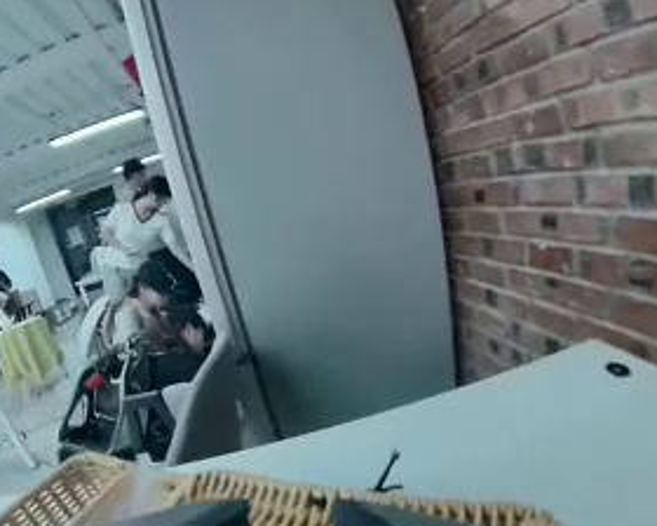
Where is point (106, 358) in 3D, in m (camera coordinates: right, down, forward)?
(-0.777, 0.315, 1.068)

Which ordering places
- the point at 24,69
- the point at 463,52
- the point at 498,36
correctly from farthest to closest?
1. the point at 24,69
2. the point at 463,52
3. the point at 498,36

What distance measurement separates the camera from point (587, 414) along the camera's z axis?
0.896 feet

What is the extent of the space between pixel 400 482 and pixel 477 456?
0.071m

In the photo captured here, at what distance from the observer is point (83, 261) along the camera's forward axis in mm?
3809

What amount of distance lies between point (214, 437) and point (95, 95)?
452.3 centimetres

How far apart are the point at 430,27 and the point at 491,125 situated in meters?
0.281

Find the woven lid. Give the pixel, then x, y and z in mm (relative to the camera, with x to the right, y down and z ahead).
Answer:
(477, 515), at (68, 107, 126)

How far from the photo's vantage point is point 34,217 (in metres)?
3.530

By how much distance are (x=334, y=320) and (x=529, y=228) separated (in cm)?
42.9

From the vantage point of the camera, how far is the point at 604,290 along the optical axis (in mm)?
497

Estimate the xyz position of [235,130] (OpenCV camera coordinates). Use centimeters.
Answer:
(-17.1, -25.6, 65.4)

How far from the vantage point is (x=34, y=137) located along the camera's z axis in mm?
3440

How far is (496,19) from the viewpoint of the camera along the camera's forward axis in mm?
563

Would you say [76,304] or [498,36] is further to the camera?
[76,304]

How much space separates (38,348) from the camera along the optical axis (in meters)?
2.406

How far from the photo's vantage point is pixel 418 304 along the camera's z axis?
80.8cm

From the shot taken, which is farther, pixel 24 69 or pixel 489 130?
pixel 24 69
